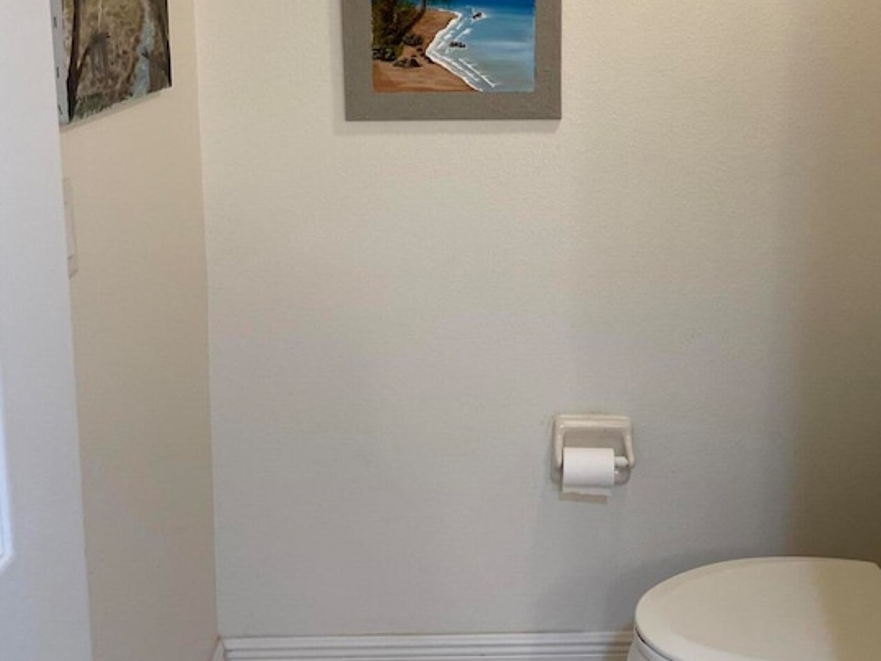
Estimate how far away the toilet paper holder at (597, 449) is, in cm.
214.1
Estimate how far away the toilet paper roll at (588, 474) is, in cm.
207.2
